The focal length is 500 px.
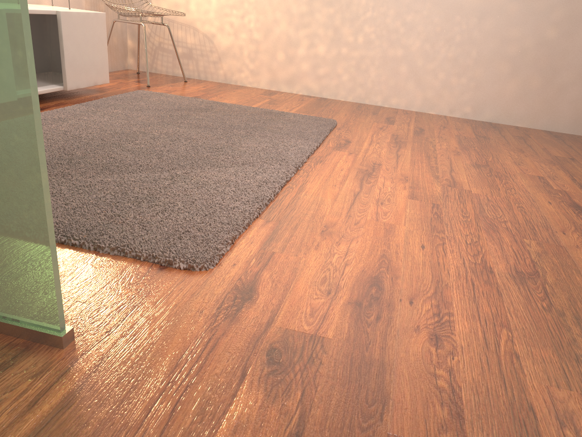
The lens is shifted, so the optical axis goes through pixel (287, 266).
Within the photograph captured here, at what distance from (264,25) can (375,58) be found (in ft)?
2.83

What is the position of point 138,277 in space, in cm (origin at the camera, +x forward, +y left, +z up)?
(114, 34, -2)

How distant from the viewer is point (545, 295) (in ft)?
4.18

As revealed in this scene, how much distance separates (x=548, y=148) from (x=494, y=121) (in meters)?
0.73

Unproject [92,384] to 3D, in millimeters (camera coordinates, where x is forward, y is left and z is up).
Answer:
(818, 317, -191)

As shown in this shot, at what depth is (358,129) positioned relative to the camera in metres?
2.90

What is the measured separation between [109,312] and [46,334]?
0.14m

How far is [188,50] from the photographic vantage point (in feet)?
12.9

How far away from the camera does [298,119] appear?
287 centimetres

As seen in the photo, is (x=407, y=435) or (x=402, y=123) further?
(x=402, y=123)

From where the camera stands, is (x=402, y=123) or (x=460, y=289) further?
(x=402, y=123)

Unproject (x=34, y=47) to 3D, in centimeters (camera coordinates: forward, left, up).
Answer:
(296, 149, 130)

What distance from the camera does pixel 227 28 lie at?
3.79 meters

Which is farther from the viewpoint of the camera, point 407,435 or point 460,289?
point 460,289

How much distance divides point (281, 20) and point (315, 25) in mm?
253

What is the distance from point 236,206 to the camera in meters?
1.54

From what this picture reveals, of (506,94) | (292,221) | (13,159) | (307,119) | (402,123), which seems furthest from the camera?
(506,94)

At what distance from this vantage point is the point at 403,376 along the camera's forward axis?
0.92m

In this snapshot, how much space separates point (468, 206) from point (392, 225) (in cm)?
42

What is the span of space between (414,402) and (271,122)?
215 centimetres

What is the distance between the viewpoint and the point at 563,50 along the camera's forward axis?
334 centimetres

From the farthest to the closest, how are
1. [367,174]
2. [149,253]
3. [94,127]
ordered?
1. [94,127]
2. [367,174]
3. [149,253]

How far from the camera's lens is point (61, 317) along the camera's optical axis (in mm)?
877
